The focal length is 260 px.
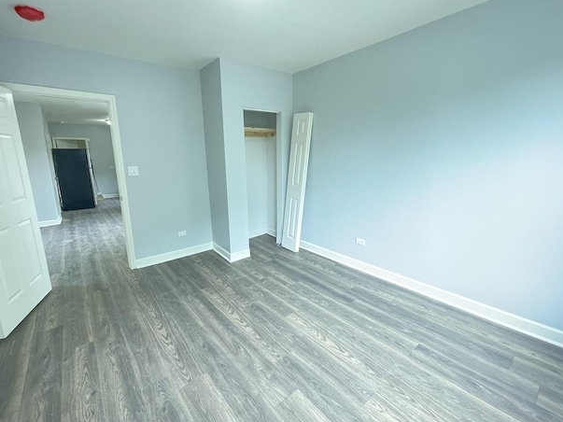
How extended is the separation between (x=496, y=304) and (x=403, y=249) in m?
0.88

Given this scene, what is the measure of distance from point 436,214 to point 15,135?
13.9ft

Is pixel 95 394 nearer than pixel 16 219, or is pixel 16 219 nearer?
pixel 95 394

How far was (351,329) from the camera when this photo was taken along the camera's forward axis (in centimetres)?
228

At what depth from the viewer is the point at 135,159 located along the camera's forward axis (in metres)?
3.20

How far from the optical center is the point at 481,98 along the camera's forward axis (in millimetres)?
2165

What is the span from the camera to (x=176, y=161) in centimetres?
353

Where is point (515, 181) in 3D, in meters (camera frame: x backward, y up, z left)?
(-2.09, 0.24, -1.88)

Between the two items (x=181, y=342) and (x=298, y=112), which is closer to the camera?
(x=181, y=342)

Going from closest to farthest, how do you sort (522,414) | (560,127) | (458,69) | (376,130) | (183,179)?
(522,414)
(560,127)
(458,69)
(376,130)
(183,179)

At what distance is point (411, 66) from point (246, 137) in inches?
102

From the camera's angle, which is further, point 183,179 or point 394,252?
point 183,179

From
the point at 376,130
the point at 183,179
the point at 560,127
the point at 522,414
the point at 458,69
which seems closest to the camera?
the point at 522,414

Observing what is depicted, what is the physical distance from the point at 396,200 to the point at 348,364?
1.76 metres

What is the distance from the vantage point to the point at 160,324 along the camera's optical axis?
2342mm

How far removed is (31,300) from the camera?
2.50 meters

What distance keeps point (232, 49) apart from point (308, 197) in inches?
85.4

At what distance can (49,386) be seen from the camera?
169 cm

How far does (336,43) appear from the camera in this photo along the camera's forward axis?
2763 mm

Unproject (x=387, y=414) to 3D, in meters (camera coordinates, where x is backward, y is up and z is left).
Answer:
(-1.54, -1.20, -0.62)

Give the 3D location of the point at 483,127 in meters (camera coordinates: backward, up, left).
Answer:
(-2.18, 0.71, -1.70)

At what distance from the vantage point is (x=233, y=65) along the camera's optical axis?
319 centimetres

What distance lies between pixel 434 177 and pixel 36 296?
4.21m
